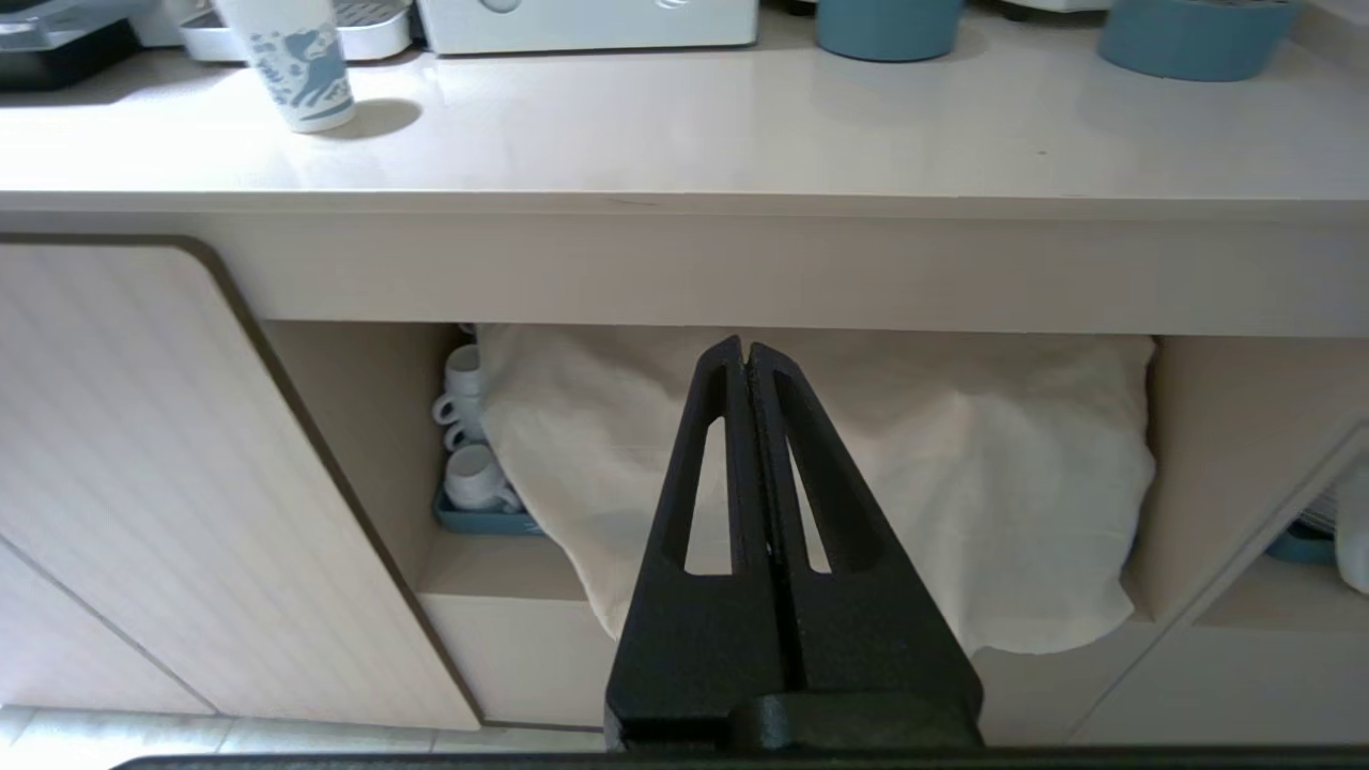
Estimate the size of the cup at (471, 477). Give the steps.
Actual span ≈ 8.2 cm
Edges: (455, 450), (490, 509)
Apparent span = sqrt((490 - 455)^2 + (509 - 450)^2) = 69 px
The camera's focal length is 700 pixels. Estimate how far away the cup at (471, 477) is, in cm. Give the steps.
Distance = focal length * actual span / apparent span = 700 * 8.2 / 69 = 83.2 cm
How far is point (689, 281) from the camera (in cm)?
47.6
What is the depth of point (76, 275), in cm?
49.9
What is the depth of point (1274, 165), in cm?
43.1
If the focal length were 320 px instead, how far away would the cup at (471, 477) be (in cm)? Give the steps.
Distance = focal length * actual span / apparent span = 320 * 8.2 / 69 = 38.0 cm
